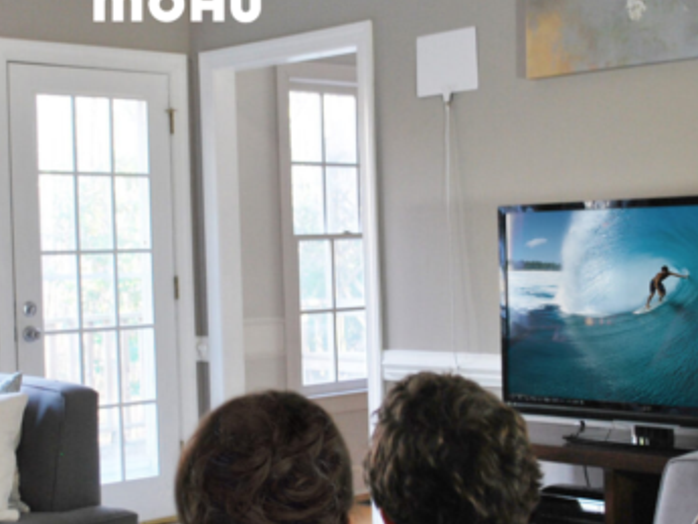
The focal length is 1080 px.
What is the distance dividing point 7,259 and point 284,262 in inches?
57.1

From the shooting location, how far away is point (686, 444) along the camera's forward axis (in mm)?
3602

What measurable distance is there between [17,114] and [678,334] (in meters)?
2.85

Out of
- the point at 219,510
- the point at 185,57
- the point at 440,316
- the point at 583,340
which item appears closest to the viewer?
the point at 219,510

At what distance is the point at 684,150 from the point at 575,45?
54cm

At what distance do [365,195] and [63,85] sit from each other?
4.78 ft

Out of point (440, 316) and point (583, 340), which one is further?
point (440, 316)

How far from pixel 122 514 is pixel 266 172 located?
8.16 ft

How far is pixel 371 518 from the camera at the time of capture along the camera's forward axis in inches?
201

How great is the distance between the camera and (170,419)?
5.06 metres

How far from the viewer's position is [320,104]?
566cm

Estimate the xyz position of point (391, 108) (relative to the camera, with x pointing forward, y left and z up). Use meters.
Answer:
(4.40, -0.17, 0.62)

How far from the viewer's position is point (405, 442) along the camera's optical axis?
3.82 feet

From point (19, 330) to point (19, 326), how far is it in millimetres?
18

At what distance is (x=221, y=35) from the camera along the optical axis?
16.5ft

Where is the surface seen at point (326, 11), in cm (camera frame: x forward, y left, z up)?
(462, 10, 106)

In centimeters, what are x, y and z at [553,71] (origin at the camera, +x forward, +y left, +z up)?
(394, -72, 67)

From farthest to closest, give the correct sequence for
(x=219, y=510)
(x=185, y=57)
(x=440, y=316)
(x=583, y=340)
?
(x=185, y=57) → (x=440, y=316) → (x=583, y=340) → (x=219, y=510)

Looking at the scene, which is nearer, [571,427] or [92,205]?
[571,427]

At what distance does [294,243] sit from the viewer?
18.0 feet

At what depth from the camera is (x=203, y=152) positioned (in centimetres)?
510

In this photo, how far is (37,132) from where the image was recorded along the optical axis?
4676 millimetres
